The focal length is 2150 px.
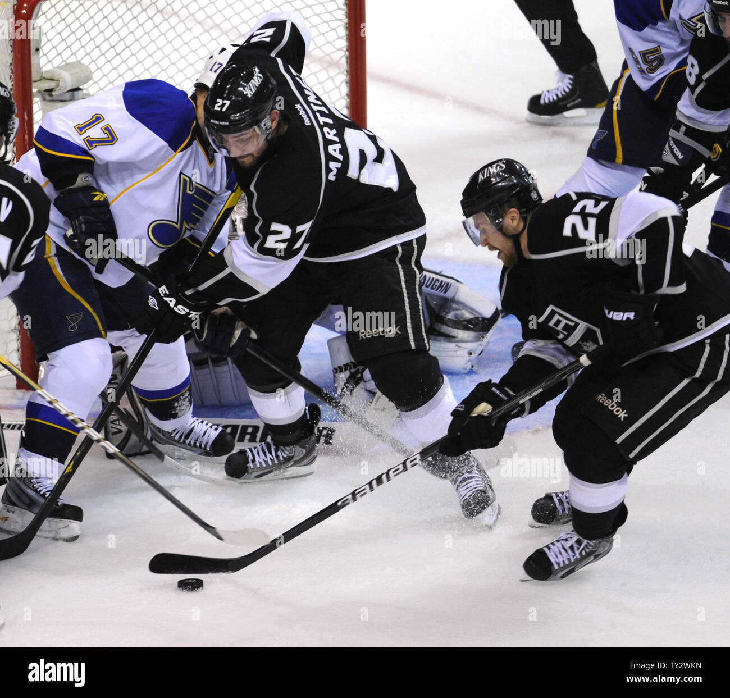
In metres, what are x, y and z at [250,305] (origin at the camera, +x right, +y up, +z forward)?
(-0.30, 0.11, 5.58)

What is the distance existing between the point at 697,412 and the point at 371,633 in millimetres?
853

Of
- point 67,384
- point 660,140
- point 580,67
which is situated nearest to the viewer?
point 67,384

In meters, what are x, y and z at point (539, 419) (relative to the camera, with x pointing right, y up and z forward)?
(0.54, -0.22, 6.58)

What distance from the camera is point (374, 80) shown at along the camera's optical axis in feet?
40.3

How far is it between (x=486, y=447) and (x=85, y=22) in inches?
131

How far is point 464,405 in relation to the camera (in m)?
4.91

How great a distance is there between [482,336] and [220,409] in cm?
90

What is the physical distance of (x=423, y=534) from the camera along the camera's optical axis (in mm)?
5359

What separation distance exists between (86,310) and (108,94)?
550 mm

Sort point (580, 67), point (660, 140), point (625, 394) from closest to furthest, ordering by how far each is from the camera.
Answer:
1. point (625, 394)
2. point (660, 140)
3. point (580, 67)

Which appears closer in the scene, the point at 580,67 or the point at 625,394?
the point at 625,394

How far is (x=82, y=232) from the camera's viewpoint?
521 cm

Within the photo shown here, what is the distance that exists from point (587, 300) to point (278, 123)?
804mm

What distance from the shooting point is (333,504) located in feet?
16.1

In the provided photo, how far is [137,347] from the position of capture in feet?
19.7

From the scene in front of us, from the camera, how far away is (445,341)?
7109 mm

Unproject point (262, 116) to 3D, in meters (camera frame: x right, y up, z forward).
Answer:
(-0.22, 0.49, 4.57)

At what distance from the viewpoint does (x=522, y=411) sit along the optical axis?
4945 mm

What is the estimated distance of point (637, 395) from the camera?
4.46 m

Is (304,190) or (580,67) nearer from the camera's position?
(304,190)

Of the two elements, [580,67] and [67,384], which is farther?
[580,67]

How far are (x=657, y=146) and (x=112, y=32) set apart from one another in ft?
7.08
